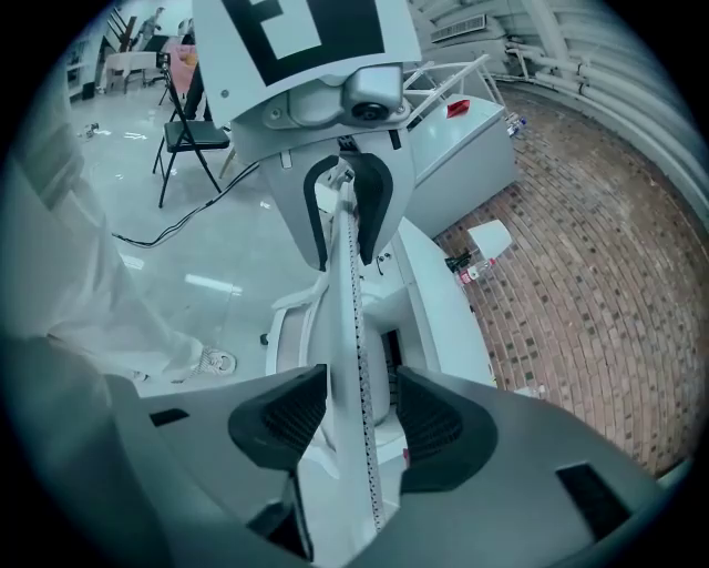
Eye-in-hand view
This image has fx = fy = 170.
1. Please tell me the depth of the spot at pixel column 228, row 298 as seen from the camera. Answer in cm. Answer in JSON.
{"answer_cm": 73.3}
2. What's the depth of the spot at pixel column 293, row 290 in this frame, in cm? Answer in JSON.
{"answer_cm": 100.8}
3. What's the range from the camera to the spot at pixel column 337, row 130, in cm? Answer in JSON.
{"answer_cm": 7.0}
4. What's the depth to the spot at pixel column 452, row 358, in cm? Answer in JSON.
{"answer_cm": 44.5}
